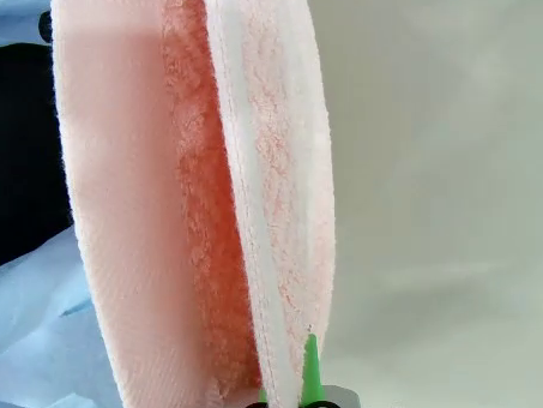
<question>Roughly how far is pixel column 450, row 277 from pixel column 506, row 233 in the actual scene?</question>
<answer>The distance is about 80 mm.</answer>
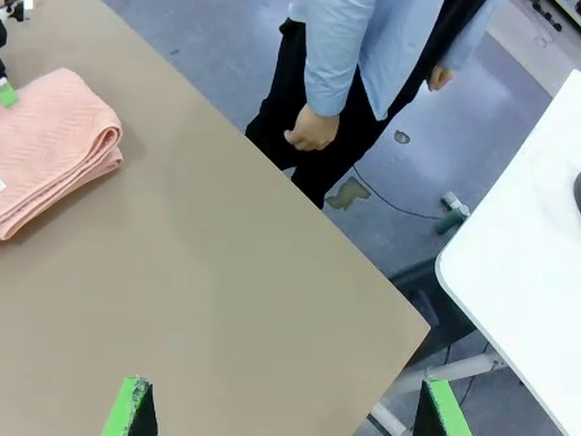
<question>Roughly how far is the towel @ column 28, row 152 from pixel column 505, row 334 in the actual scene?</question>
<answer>The distance is about 861 mm.</answer>
